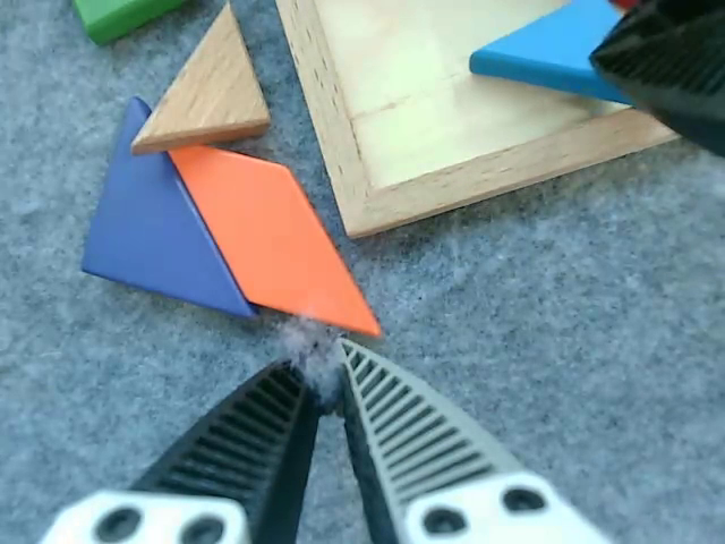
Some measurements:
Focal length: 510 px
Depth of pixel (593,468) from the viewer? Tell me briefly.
Roughly 12.6 cm from the viewpoint.

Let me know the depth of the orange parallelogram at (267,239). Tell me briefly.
12.7 cm from the camera.

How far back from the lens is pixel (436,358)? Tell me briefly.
13.1 cm, roughly.

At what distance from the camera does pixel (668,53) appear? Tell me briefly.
Looks like 8.9 cm.

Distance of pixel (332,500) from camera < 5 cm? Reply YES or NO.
NO

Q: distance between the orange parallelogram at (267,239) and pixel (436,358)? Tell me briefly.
5.2 cm or so.

